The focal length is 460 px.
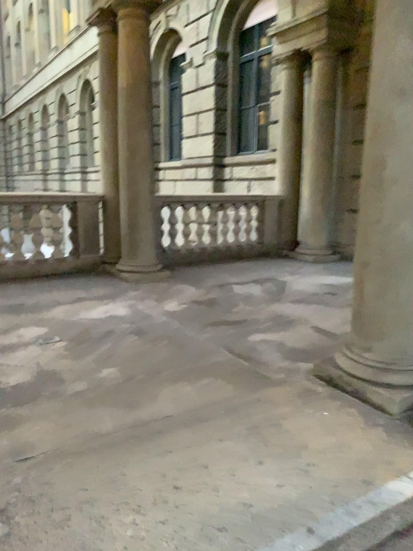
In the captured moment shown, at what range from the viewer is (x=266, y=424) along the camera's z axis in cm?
218

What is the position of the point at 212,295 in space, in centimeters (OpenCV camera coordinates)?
(7, 25, 455)

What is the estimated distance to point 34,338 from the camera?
129 inches

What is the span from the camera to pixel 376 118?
2.30 metres

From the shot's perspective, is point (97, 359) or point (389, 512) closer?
point (389, 512)

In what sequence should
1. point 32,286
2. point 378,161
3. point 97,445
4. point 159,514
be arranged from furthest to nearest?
point 32,286 → point 378,161 → point 97,445 → point 159,514

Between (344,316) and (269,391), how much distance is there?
65.2 inches

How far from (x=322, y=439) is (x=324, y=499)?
40 cm

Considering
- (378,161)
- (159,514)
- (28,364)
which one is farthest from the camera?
(28,364)

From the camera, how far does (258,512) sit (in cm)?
160

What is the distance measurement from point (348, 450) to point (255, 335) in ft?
4.84

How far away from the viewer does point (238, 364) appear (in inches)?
114

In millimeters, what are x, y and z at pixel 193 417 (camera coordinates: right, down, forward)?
(-59, 720, 2221)

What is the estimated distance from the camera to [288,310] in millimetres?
4062

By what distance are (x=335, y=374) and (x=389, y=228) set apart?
92 cm

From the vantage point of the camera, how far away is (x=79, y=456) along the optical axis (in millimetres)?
1888

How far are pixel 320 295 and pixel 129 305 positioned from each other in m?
1.89

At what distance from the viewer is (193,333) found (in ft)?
11.3

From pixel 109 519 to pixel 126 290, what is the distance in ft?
10.8

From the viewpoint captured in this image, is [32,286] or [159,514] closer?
[159,514]

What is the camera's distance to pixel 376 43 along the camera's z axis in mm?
2268

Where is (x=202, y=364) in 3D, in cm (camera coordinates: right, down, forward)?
(-2, 59, 288)
